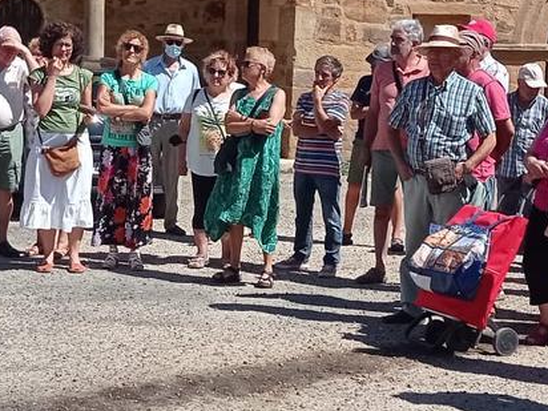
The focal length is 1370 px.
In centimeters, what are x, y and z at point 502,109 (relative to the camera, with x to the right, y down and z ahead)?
(125, -53, 762)

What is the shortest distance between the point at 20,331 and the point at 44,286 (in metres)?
1.28

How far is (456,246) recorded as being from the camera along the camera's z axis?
6.84 m

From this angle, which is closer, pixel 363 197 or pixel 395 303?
pixel 395 303

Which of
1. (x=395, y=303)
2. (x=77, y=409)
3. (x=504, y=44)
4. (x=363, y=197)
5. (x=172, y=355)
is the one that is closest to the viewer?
(x=77, y=409)

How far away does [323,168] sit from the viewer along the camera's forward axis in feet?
29.8

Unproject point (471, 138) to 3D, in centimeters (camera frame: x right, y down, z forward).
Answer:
(102, -35, 718)

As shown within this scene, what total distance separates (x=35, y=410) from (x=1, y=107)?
3727mm

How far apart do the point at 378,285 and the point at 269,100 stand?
1445mm

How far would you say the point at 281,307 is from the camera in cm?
807

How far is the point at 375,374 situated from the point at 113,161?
3104mm

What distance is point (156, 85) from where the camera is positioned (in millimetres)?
9035

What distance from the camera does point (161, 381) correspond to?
20.5ft

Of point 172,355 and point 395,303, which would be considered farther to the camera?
point 395,303

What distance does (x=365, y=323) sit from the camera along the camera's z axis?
7.70 m

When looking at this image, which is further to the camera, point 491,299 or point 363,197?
point 363,197

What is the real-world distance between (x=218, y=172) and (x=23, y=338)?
2259 mm

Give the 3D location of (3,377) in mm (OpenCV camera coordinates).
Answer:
(-1229, 779, 6178)

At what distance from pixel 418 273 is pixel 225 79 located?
273cm

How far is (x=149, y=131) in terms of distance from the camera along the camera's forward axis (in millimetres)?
9158

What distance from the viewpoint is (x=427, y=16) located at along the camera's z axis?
1643cm

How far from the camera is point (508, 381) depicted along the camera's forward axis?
259 inches

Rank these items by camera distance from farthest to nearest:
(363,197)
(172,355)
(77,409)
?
1. (363,197)
2. (172,355)
3. (77,409)
